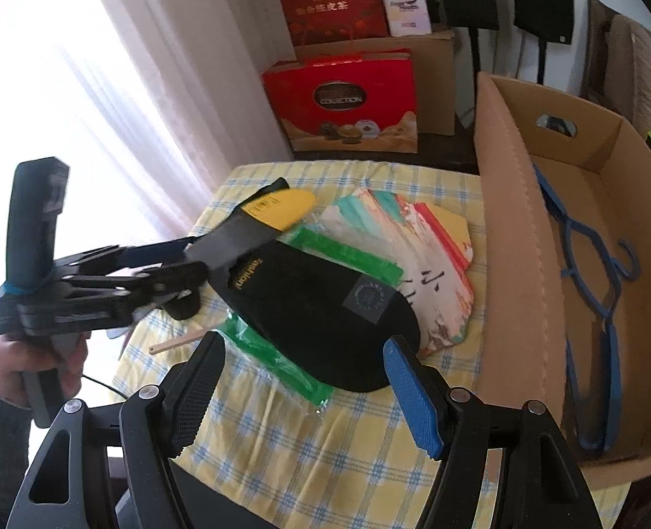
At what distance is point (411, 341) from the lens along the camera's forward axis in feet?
0.669

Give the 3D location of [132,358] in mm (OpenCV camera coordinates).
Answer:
(-229, 114, 271)

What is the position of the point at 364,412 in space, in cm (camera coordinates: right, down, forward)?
(3.2, 11.3, 19.6)

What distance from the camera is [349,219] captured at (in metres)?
0.303

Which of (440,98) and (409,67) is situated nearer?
(409,67)

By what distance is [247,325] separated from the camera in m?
0.239

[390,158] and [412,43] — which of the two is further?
[390,158]

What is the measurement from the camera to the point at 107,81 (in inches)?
9.23

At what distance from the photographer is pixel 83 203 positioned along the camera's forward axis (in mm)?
332

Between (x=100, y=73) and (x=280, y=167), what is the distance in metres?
0.306

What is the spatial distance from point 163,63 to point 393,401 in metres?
0.459

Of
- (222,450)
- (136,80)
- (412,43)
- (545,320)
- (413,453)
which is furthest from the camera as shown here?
(412,43)

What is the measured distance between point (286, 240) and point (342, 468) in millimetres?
220

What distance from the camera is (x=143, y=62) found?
237 millimetres

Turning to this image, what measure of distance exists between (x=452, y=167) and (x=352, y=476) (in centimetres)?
62.7

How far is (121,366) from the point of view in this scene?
26.8cm

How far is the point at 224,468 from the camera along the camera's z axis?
18.2cm
